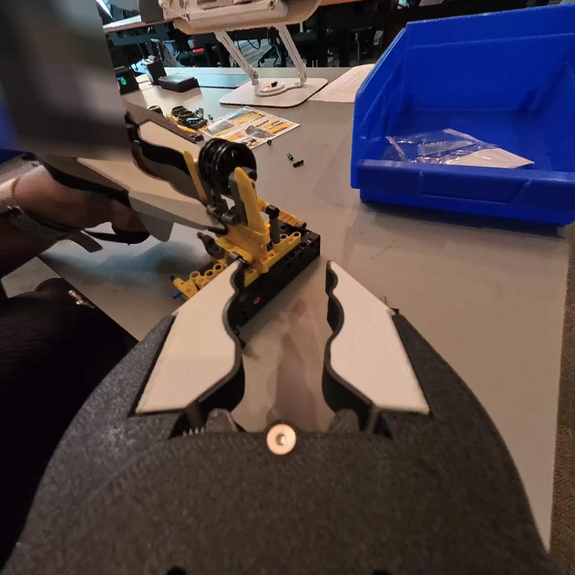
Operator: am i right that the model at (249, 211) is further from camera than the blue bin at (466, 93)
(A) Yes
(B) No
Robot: (B) No
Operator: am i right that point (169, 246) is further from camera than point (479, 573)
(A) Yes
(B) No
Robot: (A) Yes
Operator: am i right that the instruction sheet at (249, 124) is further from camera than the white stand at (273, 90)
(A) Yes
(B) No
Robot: (B) No
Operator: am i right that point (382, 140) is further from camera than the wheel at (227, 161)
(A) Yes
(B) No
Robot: (A) Yes
